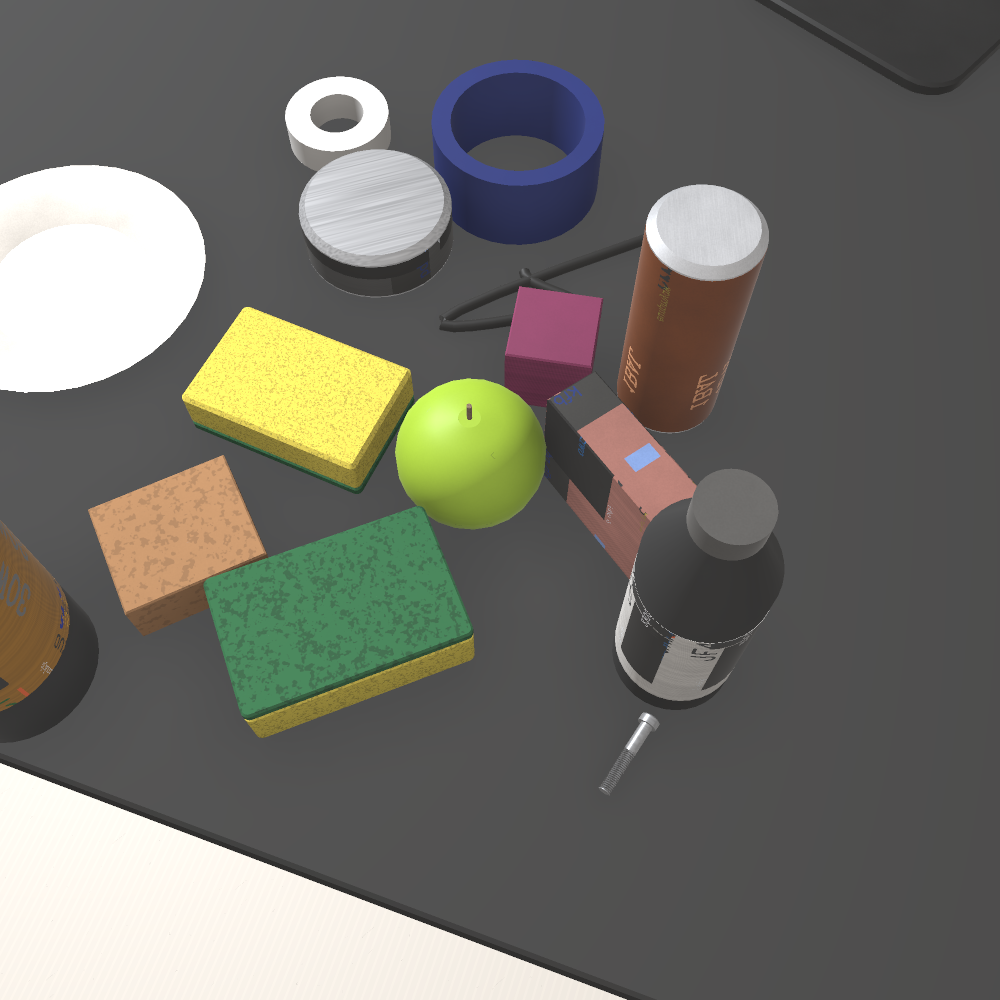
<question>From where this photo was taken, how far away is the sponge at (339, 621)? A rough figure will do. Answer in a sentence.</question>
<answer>The depth is 19 inches.</answer>
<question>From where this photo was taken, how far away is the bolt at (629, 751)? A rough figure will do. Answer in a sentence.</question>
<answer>The depth is 19 inches.</answer>
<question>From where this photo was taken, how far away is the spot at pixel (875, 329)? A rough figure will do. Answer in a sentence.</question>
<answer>The depth is 24 inches.</answer>
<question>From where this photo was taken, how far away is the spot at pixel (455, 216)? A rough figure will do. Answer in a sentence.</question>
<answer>The depth is 25 inches.</answer>
